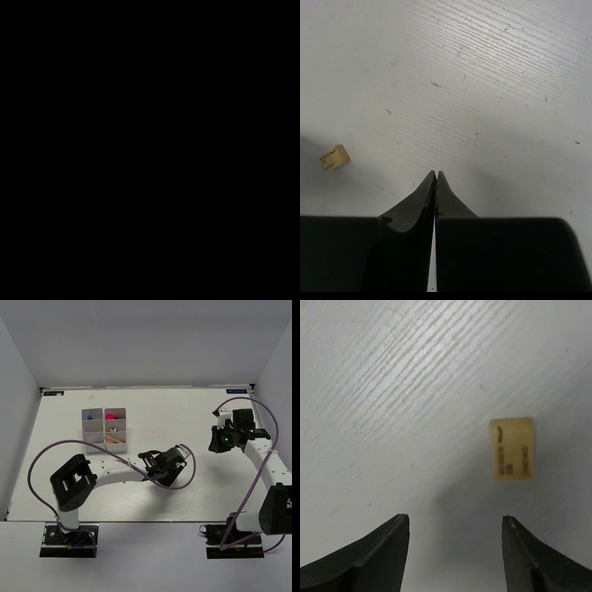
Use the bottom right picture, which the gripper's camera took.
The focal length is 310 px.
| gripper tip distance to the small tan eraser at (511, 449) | 5 cm. |
